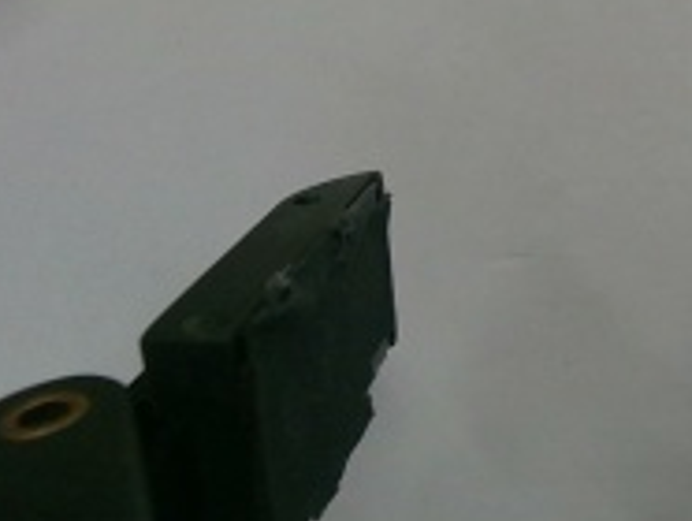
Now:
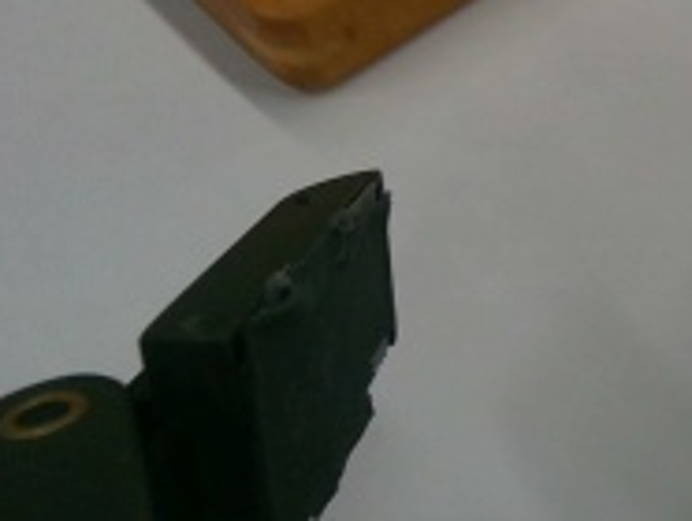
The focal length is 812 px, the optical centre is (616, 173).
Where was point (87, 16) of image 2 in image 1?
out of view
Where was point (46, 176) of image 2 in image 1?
out of view
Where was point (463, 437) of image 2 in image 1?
[119, 304]
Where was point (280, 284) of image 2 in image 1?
on the gripper
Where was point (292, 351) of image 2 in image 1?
on the gripper
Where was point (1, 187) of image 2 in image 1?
out of view
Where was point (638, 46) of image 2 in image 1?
out of view
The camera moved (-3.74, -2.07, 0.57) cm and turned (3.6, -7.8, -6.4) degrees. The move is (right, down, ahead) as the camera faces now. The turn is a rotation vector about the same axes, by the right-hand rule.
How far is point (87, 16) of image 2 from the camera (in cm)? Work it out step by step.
In image 1: out of view, so can't triangulate
Estimated depth ≈ 16.9 cm
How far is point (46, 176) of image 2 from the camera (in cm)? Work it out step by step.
In image 1: out of view, so can't triangulate
Estimated depth ≈ 14.7 cm
